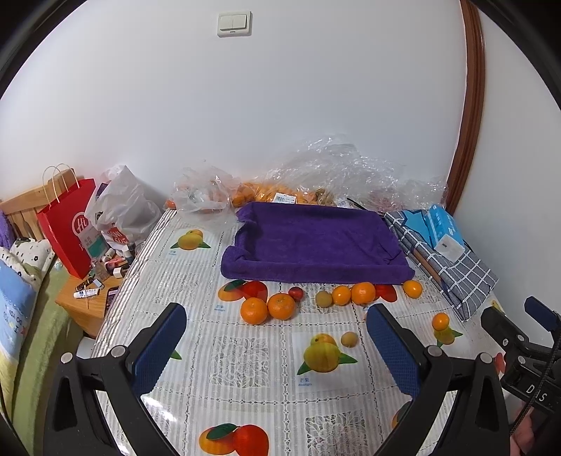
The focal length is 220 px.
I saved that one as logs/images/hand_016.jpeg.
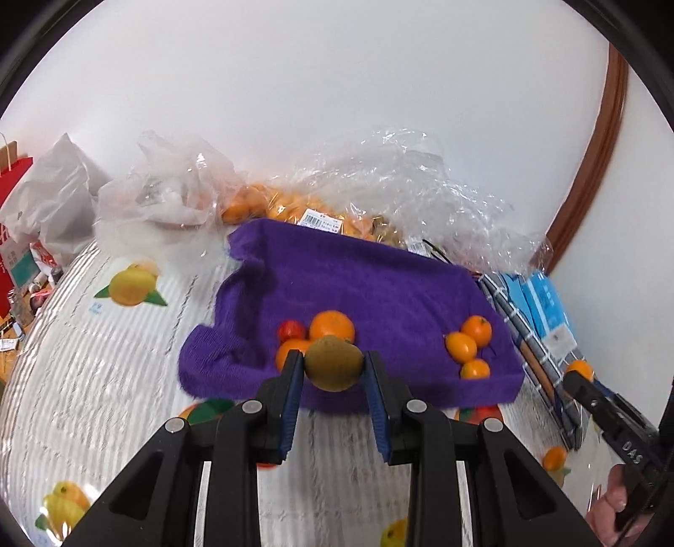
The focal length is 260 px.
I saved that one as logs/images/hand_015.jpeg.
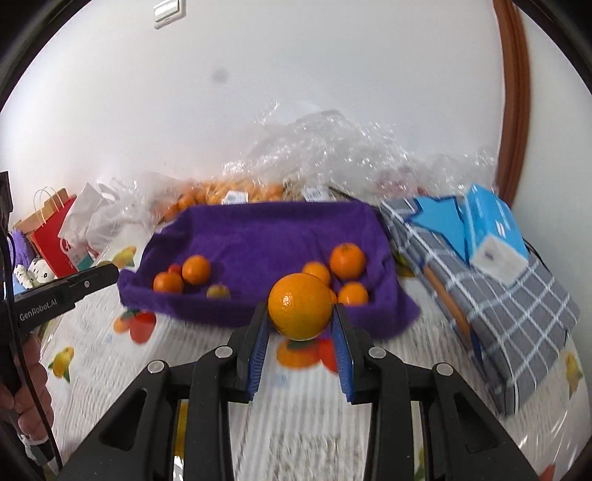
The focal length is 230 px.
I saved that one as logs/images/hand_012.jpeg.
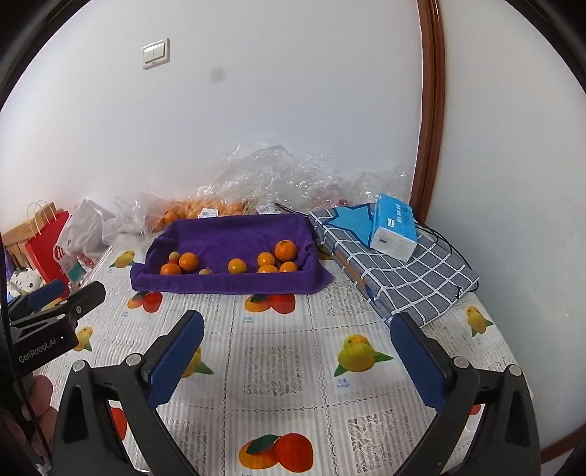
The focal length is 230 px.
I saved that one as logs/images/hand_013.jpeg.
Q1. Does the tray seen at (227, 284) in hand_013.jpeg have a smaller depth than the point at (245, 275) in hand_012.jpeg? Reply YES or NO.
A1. NO

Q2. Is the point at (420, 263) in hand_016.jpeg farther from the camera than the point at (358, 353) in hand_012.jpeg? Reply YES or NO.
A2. YES

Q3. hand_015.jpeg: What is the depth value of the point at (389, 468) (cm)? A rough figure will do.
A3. 17cm

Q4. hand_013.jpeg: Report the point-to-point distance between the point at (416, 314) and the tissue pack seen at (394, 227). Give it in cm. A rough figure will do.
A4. 18cm

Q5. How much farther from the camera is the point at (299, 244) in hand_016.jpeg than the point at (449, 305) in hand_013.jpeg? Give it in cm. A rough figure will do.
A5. 14cm

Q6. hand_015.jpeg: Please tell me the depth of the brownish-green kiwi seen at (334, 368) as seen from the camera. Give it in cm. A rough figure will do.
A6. 11cm

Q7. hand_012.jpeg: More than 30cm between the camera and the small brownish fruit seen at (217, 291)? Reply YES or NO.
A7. NO

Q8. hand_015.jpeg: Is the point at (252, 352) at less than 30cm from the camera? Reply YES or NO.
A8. YES

